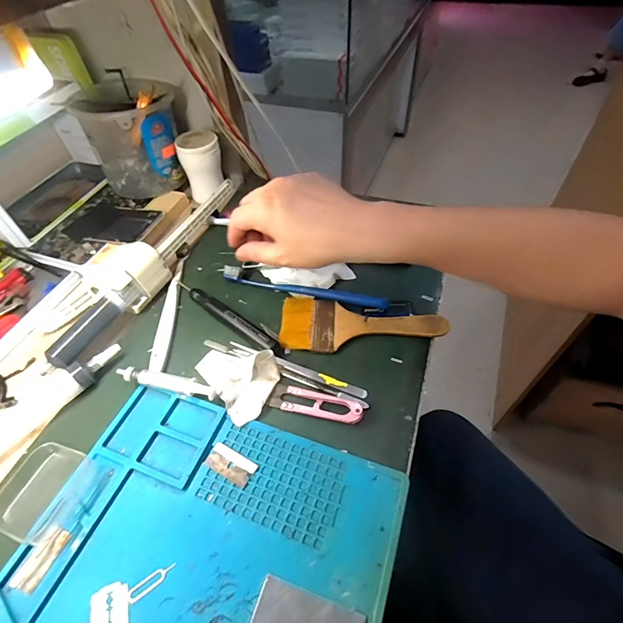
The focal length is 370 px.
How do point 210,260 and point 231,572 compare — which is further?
point 210,260

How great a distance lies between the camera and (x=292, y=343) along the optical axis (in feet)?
1.19

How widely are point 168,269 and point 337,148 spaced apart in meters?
0.84

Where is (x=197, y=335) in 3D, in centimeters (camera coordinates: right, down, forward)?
(-11.6, 2.4, 38.1)

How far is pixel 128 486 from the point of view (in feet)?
0.95

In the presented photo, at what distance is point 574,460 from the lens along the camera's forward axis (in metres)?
1.00

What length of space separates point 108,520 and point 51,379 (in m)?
0.16

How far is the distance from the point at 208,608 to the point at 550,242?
33.9 cm

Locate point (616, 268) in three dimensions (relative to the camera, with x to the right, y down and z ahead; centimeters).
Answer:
(21.4, -3.0, 26.1)

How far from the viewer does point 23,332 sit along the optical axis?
38.9 cm

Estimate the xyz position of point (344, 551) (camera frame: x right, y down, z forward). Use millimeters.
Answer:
(23, 165, 257)

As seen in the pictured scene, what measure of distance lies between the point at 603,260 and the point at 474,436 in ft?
1.40

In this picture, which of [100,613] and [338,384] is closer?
[100,613]

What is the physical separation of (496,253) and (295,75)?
0.97 m

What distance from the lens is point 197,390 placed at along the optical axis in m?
0.33

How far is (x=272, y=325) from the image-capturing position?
389 mm

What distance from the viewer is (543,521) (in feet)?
1.67

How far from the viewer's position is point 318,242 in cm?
29.6

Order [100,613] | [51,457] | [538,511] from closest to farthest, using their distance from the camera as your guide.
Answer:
1. [100,613]
2. [51,457]
3. [538,511]

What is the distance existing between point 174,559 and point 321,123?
3.526 feet

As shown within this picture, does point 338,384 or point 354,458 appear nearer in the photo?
point 354,458

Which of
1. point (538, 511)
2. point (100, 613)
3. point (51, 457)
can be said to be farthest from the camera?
point (538, 511)

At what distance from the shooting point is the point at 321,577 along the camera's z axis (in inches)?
9.73
